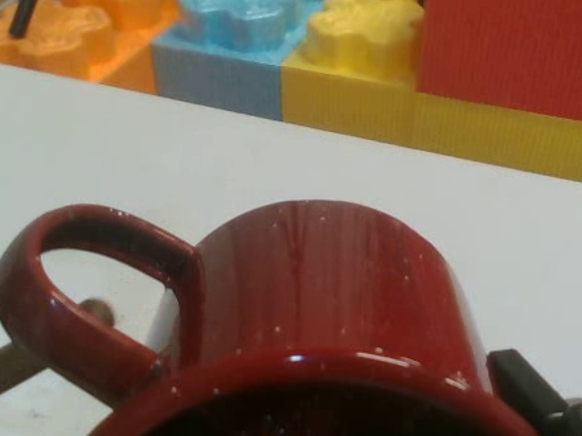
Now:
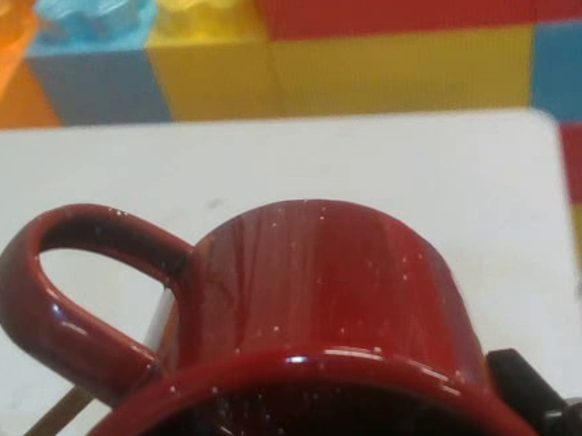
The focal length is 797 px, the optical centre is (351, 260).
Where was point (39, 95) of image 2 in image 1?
[154, 88]
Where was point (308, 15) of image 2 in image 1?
[469, 70]
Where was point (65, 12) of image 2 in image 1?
[210, 8]
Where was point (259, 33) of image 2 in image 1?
[407, 82]
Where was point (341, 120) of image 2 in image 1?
[495, 165]
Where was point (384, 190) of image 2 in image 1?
[535, 253]
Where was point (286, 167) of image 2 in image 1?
[415, 196]
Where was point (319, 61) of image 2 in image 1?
[464, 126]
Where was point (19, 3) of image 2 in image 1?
out of view
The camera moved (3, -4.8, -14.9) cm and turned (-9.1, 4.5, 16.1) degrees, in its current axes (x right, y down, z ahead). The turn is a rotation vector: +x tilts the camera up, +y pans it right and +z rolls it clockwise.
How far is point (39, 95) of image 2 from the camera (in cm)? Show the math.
Same point in image 1: (154, 88)
Lens distortion: small
With the camera's turn undone = (154, 88) rotated by (9.1, -4.5, -16.1) degrees = (15, 21)
Shift in y = 21 - 95 = -74 px
Pixels from centre = 21 - 260 = -239 px
Depth = (focal length * move down - pixels from centre * move ahead) / shift = (797 * (-4.8) - (-239) * (-14.9)) / (-74) = (-3825.6 - 3561.1) / (-74) = -7386.7 / (-74) = 99.8 cm
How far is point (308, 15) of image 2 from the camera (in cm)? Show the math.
Same point in image 1: (469, 70)
Lens distortion: small
With the camera's turn undone = (469, 70) rotated by (9.1, -4.5, -16.1) degrees = (333, -85)
Shift in y = -85 - 15 = -100 px
Pixels from centre = -85 - 260 = -345 px
Depth = (focal length * move down - pixels from centre * move ahead) / shift = (797 * (-4.8) - (-345) * (-14.9)) / (-100) = (-3825.6 - 5140.5) / (-100) = -8966.1 / (-100) = 89.7 cm
